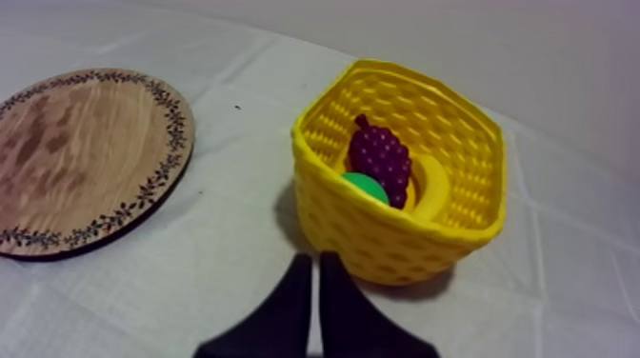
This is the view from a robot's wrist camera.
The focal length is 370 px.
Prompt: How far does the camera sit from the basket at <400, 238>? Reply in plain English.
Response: The depth is 24.3 centimeters.

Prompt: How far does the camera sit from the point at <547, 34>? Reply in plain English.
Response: The depth is 49.2 centimeters.

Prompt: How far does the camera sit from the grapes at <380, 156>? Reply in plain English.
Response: The depth is 35.9 centimeters.

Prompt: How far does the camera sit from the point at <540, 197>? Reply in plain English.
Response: The depth is 45.3 centimeters.

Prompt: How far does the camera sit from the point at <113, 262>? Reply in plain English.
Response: The depth is 25.9 centimeters.

